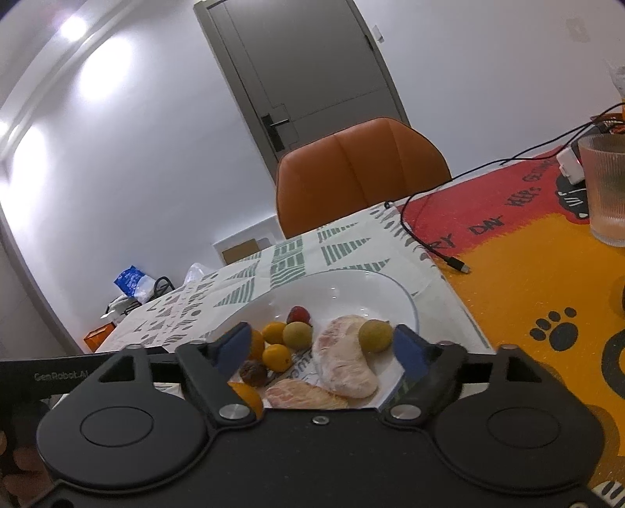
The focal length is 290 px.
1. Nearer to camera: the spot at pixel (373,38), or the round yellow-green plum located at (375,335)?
The round yellow-green plum located at (375,335) is the nearer one.
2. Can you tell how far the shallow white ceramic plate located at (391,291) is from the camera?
I'd say 225 mm.
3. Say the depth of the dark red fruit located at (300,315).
Maybe 269 mm.
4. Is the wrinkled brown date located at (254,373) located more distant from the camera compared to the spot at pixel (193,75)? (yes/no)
No
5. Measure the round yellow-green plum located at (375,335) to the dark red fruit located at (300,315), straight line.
roughly 91 mm
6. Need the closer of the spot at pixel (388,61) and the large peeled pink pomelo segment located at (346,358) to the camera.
The large peeled pink pomelo segment located at (346,358), it seems.
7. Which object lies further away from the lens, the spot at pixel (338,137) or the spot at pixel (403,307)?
That would be the spot at pixel (338,137).
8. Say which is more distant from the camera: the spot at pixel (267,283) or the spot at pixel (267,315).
The spot at pixel (267,283), by depth.
